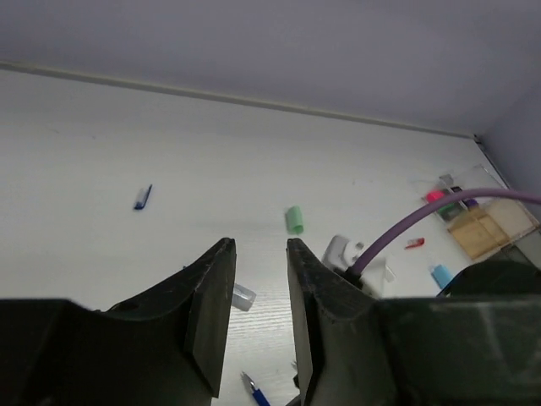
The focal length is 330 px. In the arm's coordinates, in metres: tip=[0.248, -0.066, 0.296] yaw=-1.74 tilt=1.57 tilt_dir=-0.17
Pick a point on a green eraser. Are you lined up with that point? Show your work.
Green eraser: at (293, 218)
Spot straight below the gripper: (194, 377)
Error right in the picture ≈ 0.121 m
Error up in the picture ≈ 0.233 m
Picture right, in the arm's axes = (cos(yaw), sin(yaw)) = (cos(-1.74), sin(-1.74)) = (-0.168, -0.986)
Picture up, in the arm's axes = (-sin(yaw), cos(yaw)) = (0.986, -0.168)
Move = error right * picture right + error up * picture up = 0.121 * (-0.168, -0.986) + 0.233 * (0.986, -0.168) = (0.209, -0.158) m
Goal = tip + move = (0.248, -0.066) + (0.209, -0.158) = (0.457, -0.224) m
Length of the move = sqrt(0.209^2 + (-0.158)^2) = 0.262 m
Lined up (within 0.02 m)? 0.262 >= 0.02, so no
